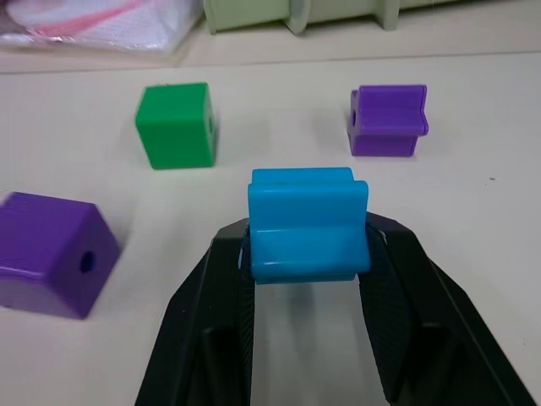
Checking: how far is the blue block at column 309, row 222 from my camera right now? -> 9 cm
how far the spot at column 184, row 85 from the blue block at column 309, row 222 -> 11 cm
Need depth of the spot at column 396, row 102 from the camera. -> 16 cm
Not the pixel distance, the real one: how far is the spot at column 251, row 303 from the spot at column 396, row 102? -> 13 cm
Measure how much further back the spot at column 134, row 64 is relative to the spot at column 333, row 277. -> 18 cm
